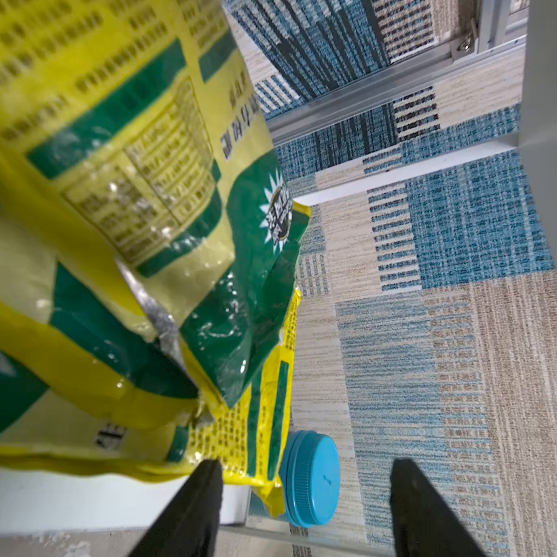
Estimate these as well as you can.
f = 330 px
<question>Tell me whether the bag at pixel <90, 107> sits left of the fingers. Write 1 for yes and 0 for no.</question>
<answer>1</answer>
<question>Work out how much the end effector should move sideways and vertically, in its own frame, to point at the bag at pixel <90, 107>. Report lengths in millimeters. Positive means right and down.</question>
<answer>(-40, -88)</answer>
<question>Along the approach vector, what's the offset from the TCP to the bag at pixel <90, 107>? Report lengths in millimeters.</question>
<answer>6</answer>
